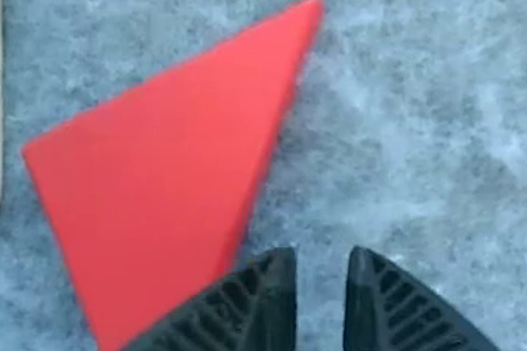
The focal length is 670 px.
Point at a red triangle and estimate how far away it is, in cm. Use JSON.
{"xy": [148, 178], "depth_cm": 13.5}
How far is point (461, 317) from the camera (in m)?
0.104
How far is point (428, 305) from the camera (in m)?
0.106
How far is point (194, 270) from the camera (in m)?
0.131
